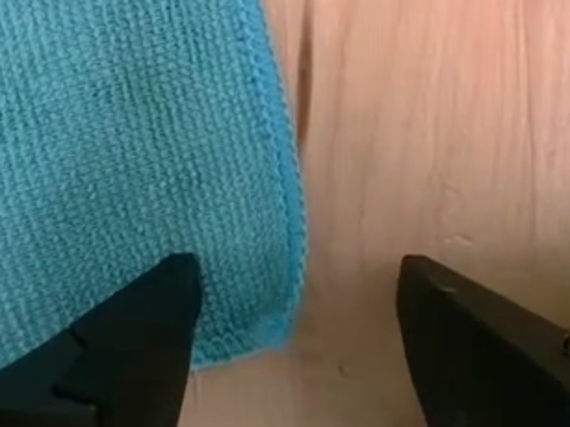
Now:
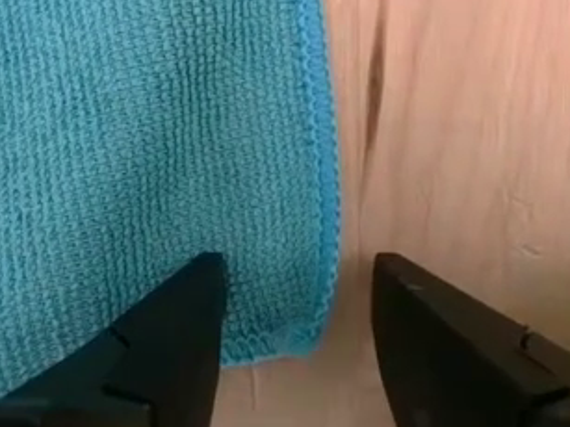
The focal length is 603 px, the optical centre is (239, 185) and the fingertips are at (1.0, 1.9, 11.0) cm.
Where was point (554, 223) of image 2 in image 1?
[485, 210]
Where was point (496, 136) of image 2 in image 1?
[426, 125]
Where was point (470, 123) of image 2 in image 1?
[400, 113]
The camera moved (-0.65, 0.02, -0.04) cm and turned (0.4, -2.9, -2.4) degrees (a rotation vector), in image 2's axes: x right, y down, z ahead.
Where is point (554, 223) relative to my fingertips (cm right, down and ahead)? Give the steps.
In image 1: (485, 210)
Lens distortion: small
With the camera's turn undone = (485, 210) rotated by (-0.4, 2.9, 2.4) degrees = (520, 226)
Disparity in x = 520 − 554 = -34 px
Pixels from centre = 520 − 239 = 281 px
Depth = (focal length × move right − pixels from centre × move ahead) ÷ disparity = (603 × (-0.65) − 281 × (-0.04)) ÷ (-34) = (-391.95 − (-11.24)) ÷ (-34) = -380.71 ÷ (-34) = 11.2 cm
Right of the camera = (x − centre x) × depth ÷ focal length = (554 − 239) × 11.2 ÷ 603 = 5.9 cm
Down from the camera = (y − centre y) × depth ÷ focal length = (223 − 185) × 11.2 ÷ 603 = 0.7 cm
Offset = (right, down, depth) − fingertips = (5.9, 0.7, 11.2) − (1.0, 1.9, 11.0) = (4.9, -1.2, 0.2) cm
Would closing now pinch that exact spot? maybe
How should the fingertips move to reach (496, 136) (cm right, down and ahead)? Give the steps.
In image 1: (426, 125)
Lens distortion: small
With the camera's turn undone = (426, 125) rotated by (-0.4, 2.9, 2.4) degrees = (462, 137)
Disparity in x = 462 − 496 = -34 px
Pixels from centre = 462 − 239 = 223 px
Depth = (focal length × move right − pixels from centre × move ahead) ÷ disparity = (603 × (-0.65) − 223 × (-0.04)) ÷ (-34) = (-391.95 − (-8.92)) ÷ (-34) = -383.03 ÷ (-34) = 11.3 cm
Right of the camera = (x − centre x) × depth ÷ focal length = (496 − 239) × 11.3 ÷ 603 = 4.8 cm
Down from the camera = (y − centre y) × depth ÷ focal length = (136 − 185) × 11.3 ÷ 603 = -0.9 cm
Offset = (right, down, depth) − fingertips = (4.8, -0.9, 11.3) − (1.0, 1.9, 11.0) = (3.8, -2.8, 0.3) cm
Would closing now pinch that exact spot? no
